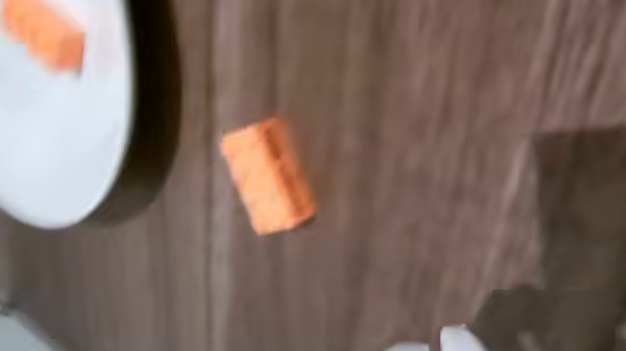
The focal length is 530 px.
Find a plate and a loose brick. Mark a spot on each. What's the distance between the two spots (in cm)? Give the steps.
Plate: pixel (14, 140), depth ≈ 25.6 cm
Loose brick: pixel (266, 177), depth ≈ 16.7 cm
Difference in the image plane ≈ 13.9 cm
Depth difference = 25.6 - 16.7 = 8.9 cm
Straight-line distance = √(difference in the image plane² + depth difference²) = √(13.9² + 8.9²) = 16.5 cm
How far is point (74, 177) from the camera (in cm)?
22.2
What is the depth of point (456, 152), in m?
0.137
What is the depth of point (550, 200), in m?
0.126
